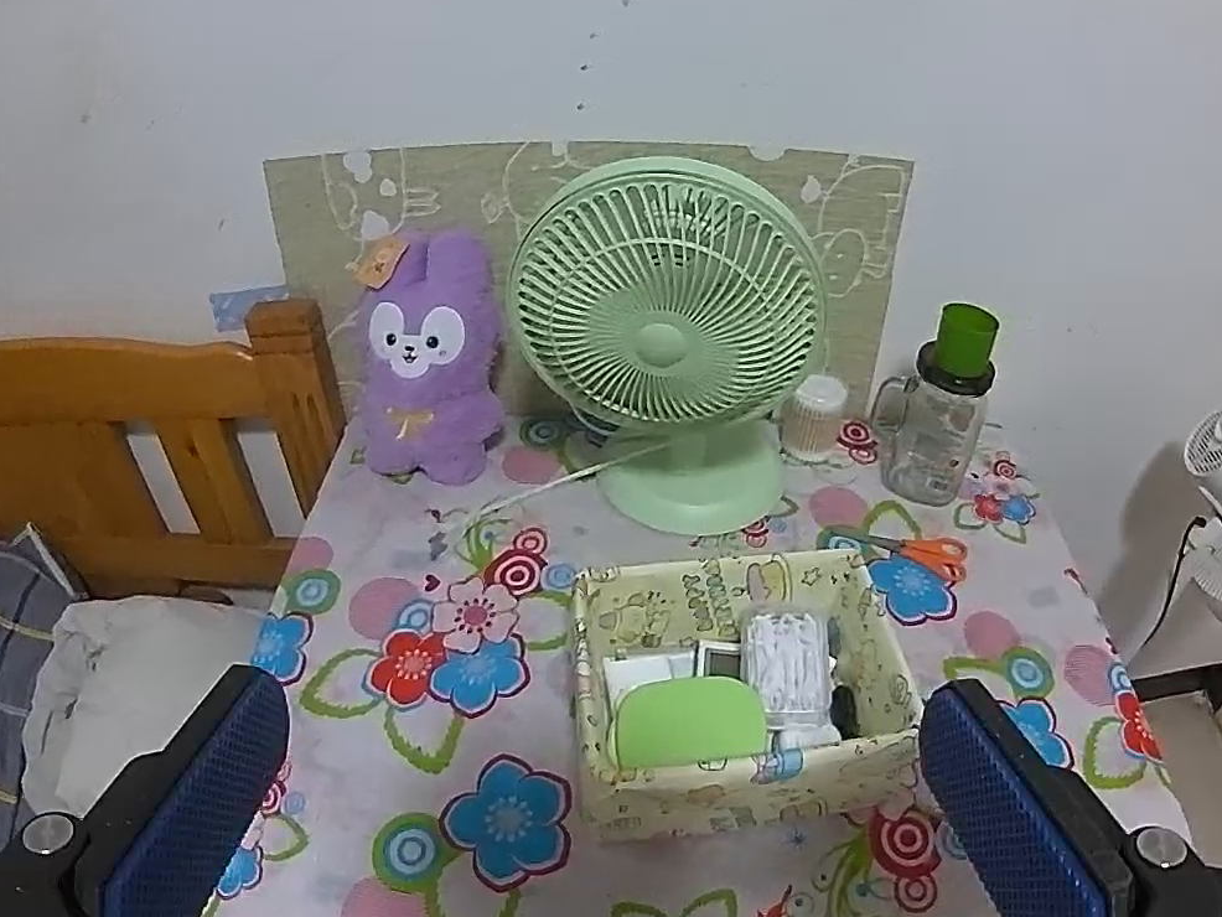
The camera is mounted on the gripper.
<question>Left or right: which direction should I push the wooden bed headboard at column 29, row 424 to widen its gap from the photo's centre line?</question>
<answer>left</answer>
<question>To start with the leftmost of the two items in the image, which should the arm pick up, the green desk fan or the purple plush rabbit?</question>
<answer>the purple plush rabbit</answer>
